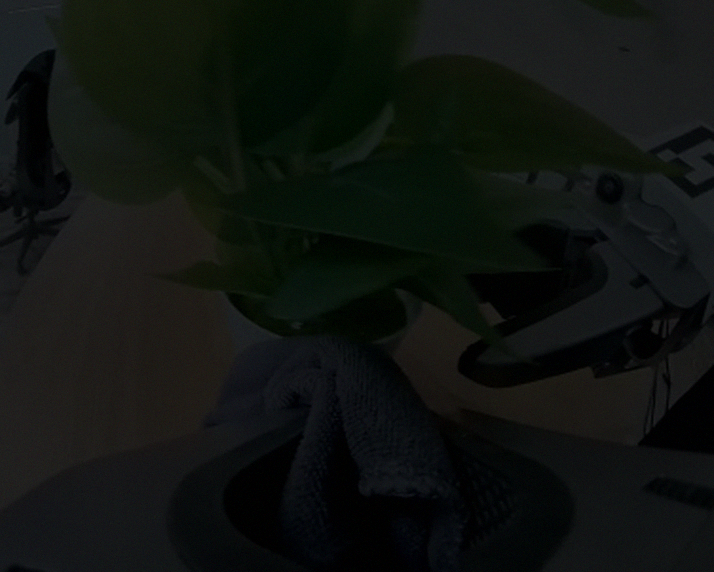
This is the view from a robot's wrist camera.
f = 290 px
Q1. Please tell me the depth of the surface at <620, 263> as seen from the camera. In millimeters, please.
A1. roughly 129 mm

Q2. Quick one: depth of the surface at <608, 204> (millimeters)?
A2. roughly 142 mm

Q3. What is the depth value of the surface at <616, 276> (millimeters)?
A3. roughly 124 mm

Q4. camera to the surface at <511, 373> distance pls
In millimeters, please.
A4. roughly 118 mm

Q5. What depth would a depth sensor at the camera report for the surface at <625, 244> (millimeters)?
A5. roughly 135 mm

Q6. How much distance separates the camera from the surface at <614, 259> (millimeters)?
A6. roughly 132 mm

